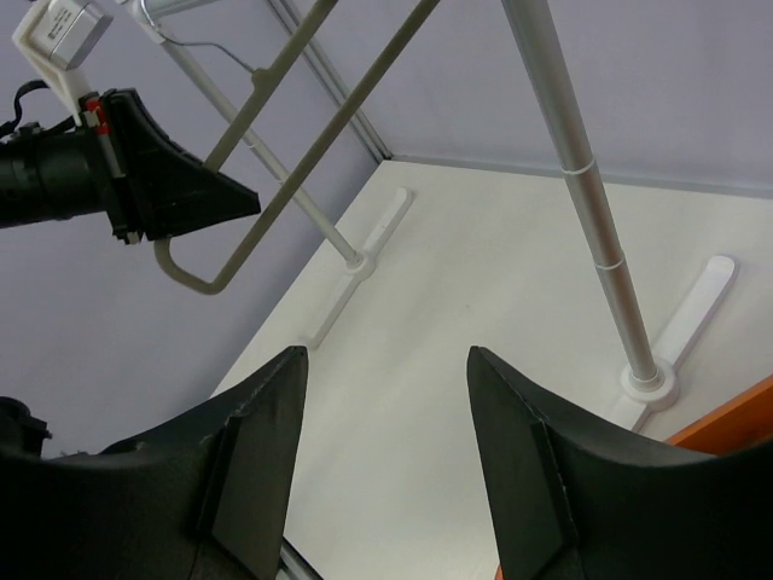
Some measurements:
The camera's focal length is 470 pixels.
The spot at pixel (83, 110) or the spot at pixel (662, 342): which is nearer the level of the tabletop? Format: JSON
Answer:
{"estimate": "spot at pixel (662, 342)"}
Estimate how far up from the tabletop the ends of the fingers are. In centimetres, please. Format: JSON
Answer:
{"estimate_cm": 47.2}
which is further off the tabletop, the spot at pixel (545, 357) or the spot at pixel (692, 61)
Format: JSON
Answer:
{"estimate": "spot at pixel (692, 61)"}
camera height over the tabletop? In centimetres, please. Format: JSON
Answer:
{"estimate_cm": 58.7}
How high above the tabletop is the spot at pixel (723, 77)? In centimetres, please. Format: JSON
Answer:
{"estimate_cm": 16.4}
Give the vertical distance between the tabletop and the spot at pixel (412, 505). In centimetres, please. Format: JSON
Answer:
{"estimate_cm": 0.0}
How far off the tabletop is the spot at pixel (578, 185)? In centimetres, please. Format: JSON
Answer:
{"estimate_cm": 34.2}
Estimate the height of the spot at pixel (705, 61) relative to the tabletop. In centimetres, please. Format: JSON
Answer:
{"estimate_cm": 18.5}
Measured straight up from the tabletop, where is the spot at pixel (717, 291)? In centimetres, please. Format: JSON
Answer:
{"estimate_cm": 1.8}
